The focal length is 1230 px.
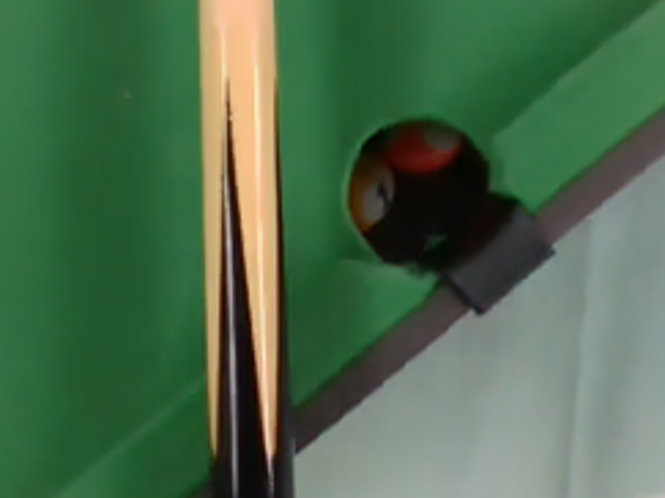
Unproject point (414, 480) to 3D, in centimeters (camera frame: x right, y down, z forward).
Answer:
(2.3, 6.6, 35.7)

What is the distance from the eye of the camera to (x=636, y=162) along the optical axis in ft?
0.94

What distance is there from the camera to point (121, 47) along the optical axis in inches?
11.59

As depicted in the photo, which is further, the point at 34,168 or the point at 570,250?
the point at 570,250

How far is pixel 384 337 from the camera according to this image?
0.929 ft

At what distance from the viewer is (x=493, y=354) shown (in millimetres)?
357

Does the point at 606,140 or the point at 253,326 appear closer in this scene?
the point at 253,326

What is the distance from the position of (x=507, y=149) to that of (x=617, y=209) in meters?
0.08

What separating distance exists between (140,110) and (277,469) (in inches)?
5.75

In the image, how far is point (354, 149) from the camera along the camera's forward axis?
0.976 feet

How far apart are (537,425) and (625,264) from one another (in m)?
0.05

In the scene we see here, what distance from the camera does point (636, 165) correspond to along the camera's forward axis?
28.6 cm

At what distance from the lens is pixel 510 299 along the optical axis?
357 mm

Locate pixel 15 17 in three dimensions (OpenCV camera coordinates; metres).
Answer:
(-0.076, -0.056, 0.293)

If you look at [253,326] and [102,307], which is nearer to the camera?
[253,326]

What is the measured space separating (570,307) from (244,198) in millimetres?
203

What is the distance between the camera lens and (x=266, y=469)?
0.552 ft

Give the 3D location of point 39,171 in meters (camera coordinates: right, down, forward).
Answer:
(-0.071, -0.019, 0.294)

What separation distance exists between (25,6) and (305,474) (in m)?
0.15

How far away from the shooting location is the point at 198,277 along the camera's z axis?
0.30 metres

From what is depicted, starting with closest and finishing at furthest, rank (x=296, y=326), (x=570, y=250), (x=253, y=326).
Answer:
1. (x=253, y=326)
2. (x=296, y=326)
3. (x=570, y=250)

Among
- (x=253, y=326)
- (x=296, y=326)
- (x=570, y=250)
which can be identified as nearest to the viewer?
(x=253, y=326)

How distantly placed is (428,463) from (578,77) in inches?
4.99
